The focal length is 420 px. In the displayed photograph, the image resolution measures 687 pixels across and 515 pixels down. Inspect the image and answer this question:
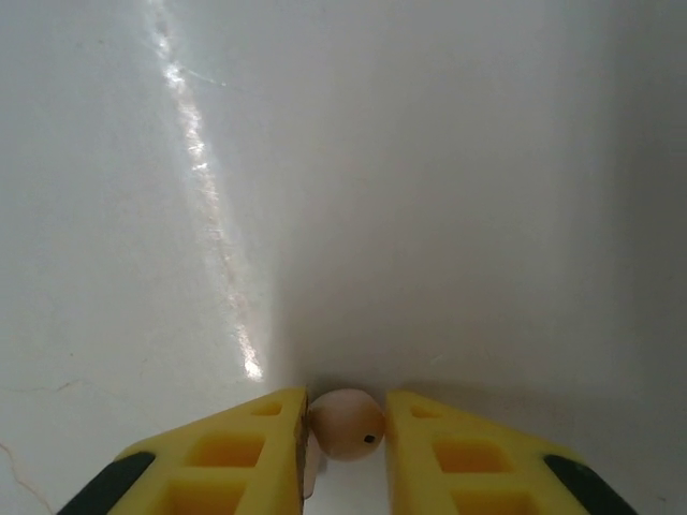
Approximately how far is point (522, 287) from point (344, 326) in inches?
1.48

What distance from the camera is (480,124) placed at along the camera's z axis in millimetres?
76

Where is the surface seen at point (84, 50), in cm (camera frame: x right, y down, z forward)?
(-5.1, -4.1, 8.2)

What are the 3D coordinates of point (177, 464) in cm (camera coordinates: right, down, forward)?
(-2.4, 3.0, 6.1)

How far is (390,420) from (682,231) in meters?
0.065

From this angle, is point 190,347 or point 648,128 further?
point 190,347

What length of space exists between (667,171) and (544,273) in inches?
1.06

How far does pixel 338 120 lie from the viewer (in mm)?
79

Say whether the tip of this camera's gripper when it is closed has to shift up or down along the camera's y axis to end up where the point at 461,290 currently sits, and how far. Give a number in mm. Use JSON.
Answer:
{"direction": "up", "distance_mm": 27}

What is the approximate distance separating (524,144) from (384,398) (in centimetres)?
6.1

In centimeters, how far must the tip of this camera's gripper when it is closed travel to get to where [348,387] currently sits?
0.5

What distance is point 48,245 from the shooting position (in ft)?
0.316

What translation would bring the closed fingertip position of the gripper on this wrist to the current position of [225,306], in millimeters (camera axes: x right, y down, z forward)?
(-27, -23, 1)

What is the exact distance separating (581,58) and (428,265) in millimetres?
45

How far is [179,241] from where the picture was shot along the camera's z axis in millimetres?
92

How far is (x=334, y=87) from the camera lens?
3.06 inches

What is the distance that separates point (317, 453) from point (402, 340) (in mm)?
34

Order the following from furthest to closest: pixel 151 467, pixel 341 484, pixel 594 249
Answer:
pixel 341 484 > pixel 594 249 > pixel 151 467

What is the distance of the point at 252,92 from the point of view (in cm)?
8.0

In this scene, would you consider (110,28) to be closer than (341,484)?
Yes

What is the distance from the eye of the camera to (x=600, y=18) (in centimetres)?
6.9

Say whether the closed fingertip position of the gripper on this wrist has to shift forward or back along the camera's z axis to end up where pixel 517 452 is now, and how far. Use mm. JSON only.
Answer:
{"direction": "back", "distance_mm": 30}

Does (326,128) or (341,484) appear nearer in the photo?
(326,128)

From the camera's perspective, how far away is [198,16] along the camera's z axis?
77 mm

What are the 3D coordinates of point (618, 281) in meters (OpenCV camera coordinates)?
(0.054, 0.005, 0.081)

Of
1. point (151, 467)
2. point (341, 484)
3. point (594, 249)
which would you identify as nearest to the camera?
point (151, 467)

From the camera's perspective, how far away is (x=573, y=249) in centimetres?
8.1
